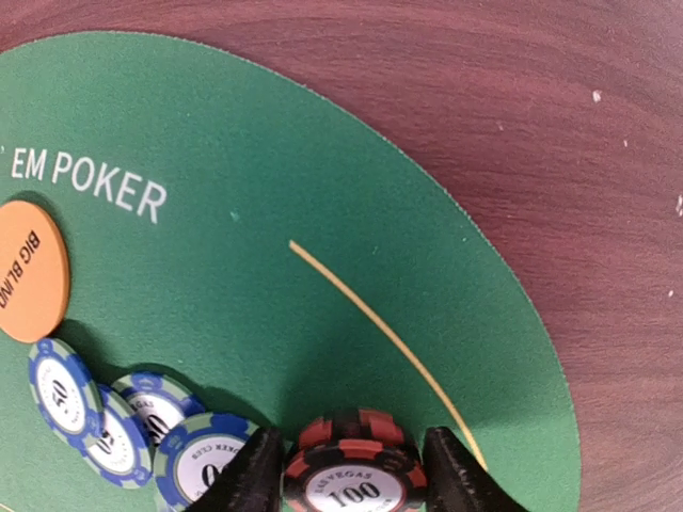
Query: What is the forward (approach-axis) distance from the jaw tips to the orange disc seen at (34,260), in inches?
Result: Approximately 0.6 inches.
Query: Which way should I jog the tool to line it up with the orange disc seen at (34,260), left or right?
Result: Left, I think.
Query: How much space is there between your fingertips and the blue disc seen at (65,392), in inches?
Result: Something like 3.8 inches.
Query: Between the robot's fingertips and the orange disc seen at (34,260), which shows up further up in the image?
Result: The orange disc seen at (34,260) is further up in the image.
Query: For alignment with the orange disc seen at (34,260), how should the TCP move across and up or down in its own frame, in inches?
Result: Shift 4.1 inches to the left and 2.0 inches up.
